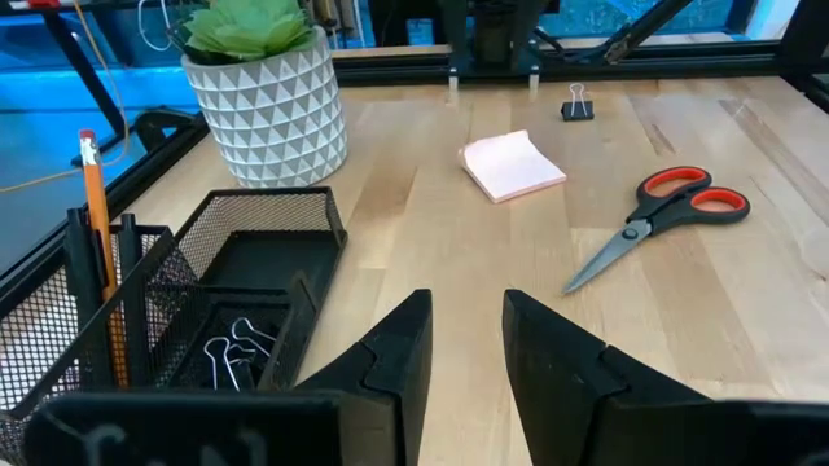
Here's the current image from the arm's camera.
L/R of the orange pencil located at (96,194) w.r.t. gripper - Left.
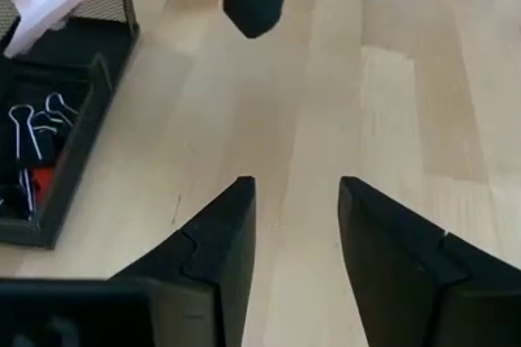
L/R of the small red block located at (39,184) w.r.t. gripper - Left.
